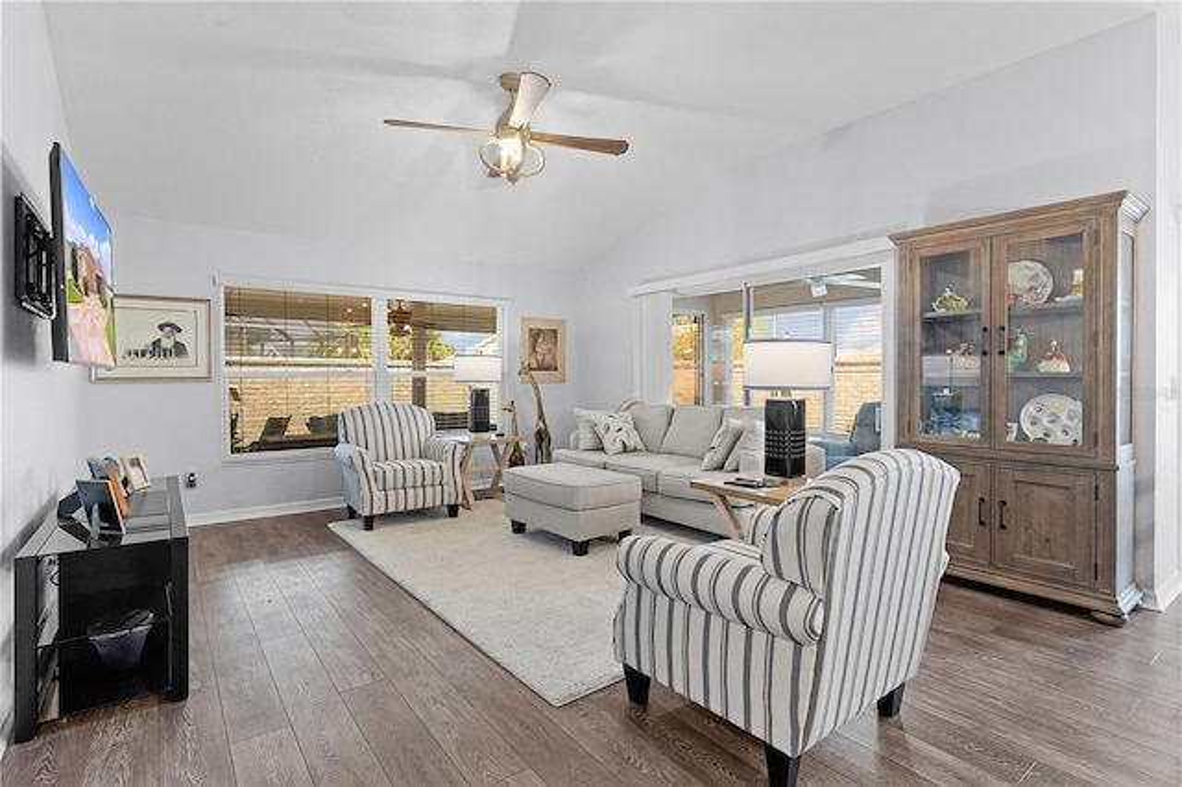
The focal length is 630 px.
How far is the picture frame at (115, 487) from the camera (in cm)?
240.2
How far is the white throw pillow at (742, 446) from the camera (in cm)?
443.8
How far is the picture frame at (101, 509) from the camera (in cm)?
235.7
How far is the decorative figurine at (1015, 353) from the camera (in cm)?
325.4
